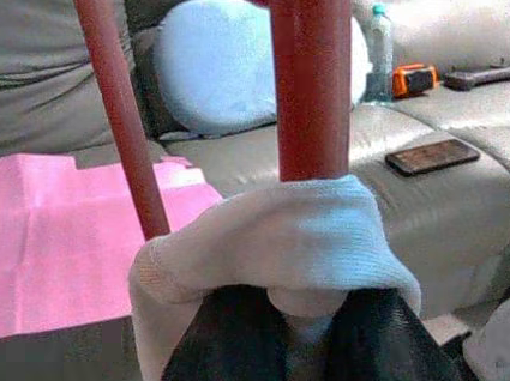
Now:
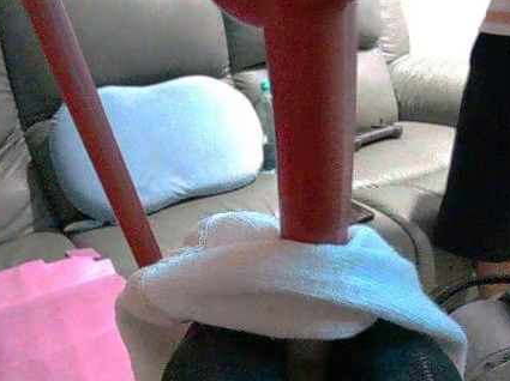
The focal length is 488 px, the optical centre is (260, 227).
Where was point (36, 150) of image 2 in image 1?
[140, 57]
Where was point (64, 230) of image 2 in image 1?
[159, 138]
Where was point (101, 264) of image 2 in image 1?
[192, 172]
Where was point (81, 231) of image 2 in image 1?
[175, 141]
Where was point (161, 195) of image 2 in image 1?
[256, 114]
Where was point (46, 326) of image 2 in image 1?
[137, 220]
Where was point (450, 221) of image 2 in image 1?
out of view
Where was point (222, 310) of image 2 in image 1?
moved
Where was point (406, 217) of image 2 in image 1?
out of view
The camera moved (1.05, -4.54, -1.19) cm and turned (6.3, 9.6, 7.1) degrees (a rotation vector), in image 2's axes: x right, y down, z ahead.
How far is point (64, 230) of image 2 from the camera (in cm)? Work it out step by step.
In image 1: (159, 138)
Lens distortion: small
Corrected for the turn = (159, 138) rotated by (-6.3, -9.6, -7.1) degrees = (64, 208)
Shift in y = 208 - 230 = -22 px
Pixels from centre = 208 - 227 = -19 px
Depth = (focal length × move down - pixels from centre × move ahead) / shift = (488 × (-4.54) - (-19) × (-1.19)) / (-22) = (-2215.52 - 22.61) / (-22) = -2238.13 / (-22) = 101.7 cm
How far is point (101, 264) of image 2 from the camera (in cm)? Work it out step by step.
In image 1: (192, 172)
Lens distortion: small
Corrected for the turn = (192, 172) rotated by (-6.3, -9.6, -7.1) degrees = (103, 239)
Shift in y = 239 - 264 = -25 px
Pixels from centre = 239 - 227 = 12 px
Depth = (focal length × move down - pixels from centre × move ahead) / shift = (488 × (-4.54) - 12 × (-1.19)) / (-25) = (-2215.52 - (-14.28)) / (-25) = -2201.24 / (-25) = 88.0 cm
